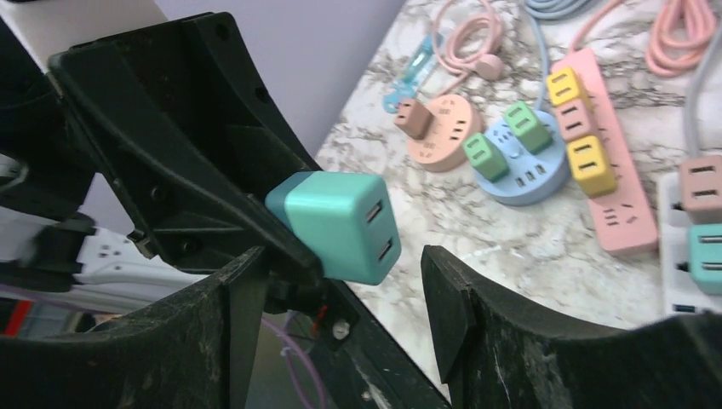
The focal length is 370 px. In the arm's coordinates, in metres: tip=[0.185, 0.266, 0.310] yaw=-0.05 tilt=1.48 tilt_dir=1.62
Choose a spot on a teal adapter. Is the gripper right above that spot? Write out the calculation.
Teal adapter: pixel (329, 204)
Going straight down, the gripper lands at: (346, 252)
Offset right in the picture ≈ 0.015 m (as if seen from straight overhead; perspective puts the point's pixel left of the landing spot)
Offset up in the picture ≈ 0.006 m
Picture right, in the arm's axes = (cos(yaw), sin(yaw)) = (cos(-0.05), sin(-0.05)) = (0.999, -0.050)
Picture up, in the arm's axes = (-sin(yaw), cos(yaw)) = (0.050, 0.999)
Move = offset right × picture right + offset up × picture up = 0.015 × (0.999, -0.050) + 0.006 × (0.050, 0.999) = (0.015, 0.005) m
Target = tip + move = (0.185, 0.266) + (0.015, 0.005) = (0.200, 0.271) m
Length of the move = √(0.015² + 0.005²) = 0.016 m
Lined up (within 0.02 m)? 0.016 < 0.02, so yes
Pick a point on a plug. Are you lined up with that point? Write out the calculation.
Plug: pixel (700, 169)
Going straight down, the gripper lands at: (346, 252)
Offset right in the picture ≈ 0.130 m
Offset up in the picture ≈ 0.093 m
Picture right, in the arm's axes = (cos(yaw), sin(yaw)) = (cos(-0.05), sin(-0.05)) = (0.999, -0.050)
Picture up, in the arm's axes = (-sin(yaw), cos(yaw)) = (0.050, 0.999)
Move = offset right × picture right + offset up × picture up = 0.130 × (0.999, -0.050) + 0.093 × (0.050, 0.999) = (0.135, 0.086) m
Target = tip + move = (0.185, 0.266) + (0.135, 0.086) = (0.320, 0.352) m
Length of the move = √(0.135² + 0.086²) = 0.160 m
Lined up (within 0.02 m)? 0.160 ≥ 0.02, so no
